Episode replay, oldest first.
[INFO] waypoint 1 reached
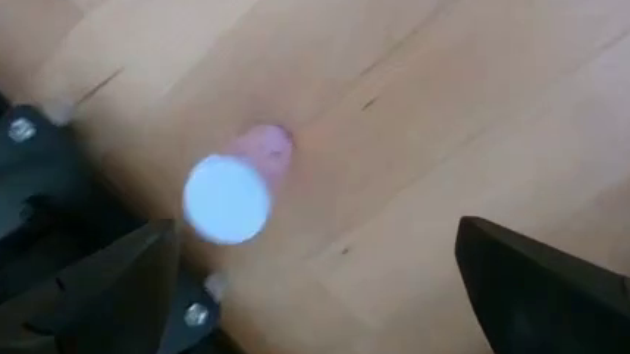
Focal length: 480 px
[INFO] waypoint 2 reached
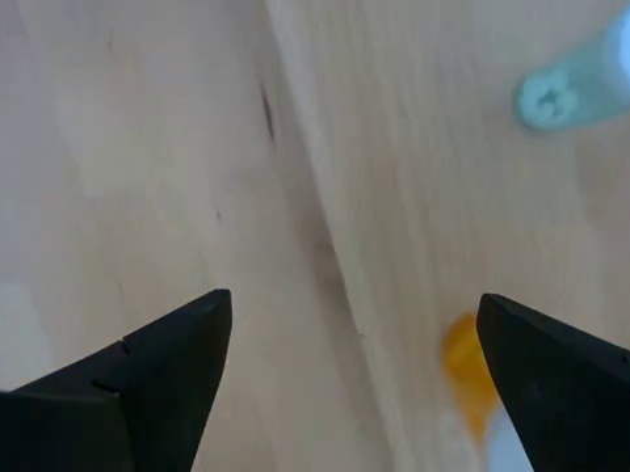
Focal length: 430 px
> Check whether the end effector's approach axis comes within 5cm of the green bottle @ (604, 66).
No.
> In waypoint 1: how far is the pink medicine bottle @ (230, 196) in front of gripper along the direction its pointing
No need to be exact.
Roughly 3cm.
